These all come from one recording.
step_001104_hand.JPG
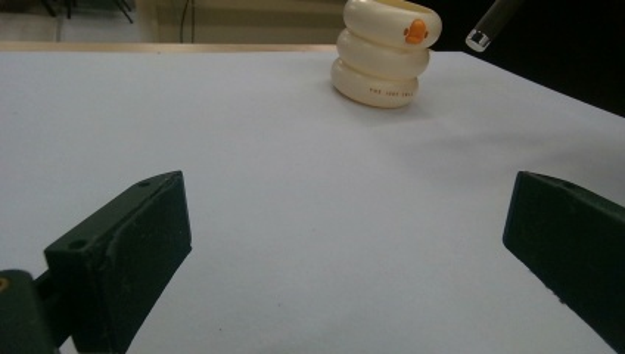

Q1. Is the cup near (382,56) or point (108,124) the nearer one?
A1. point (108,124)

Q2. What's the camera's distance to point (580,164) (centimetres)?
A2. 33

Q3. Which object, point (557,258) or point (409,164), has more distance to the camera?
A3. point (409,164)

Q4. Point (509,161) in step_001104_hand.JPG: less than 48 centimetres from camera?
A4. Yes

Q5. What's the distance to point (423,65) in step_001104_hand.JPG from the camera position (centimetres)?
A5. 34

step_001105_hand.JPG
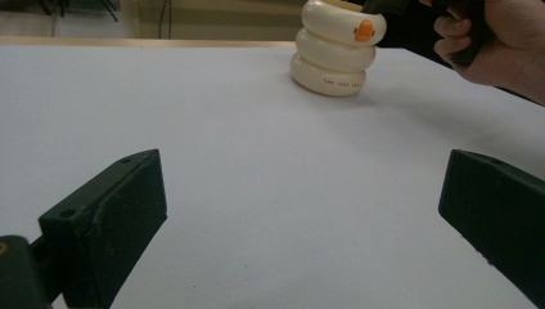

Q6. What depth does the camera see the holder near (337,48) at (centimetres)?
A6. 32

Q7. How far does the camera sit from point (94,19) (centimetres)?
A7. 260

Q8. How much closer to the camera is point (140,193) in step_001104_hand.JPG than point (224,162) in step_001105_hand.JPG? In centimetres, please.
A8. 14

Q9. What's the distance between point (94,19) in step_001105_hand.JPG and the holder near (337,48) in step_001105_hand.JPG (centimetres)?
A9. 309

